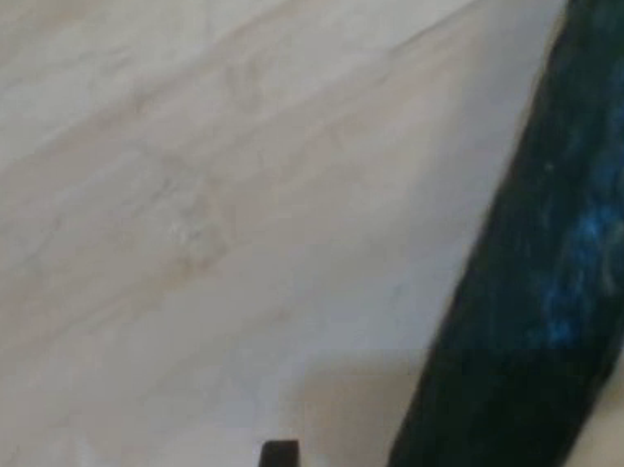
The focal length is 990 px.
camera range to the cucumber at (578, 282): 8.1 inches.
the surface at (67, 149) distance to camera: 10.6 inches.
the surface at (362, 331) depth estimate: 9.9 inches.
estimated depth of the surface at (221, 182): 10.3 inches.
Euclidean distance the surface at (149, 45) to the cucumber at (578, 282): 5.2 inches.
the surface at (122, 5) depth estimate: 10.6 inches.
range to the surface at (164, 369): 10.2 inches.
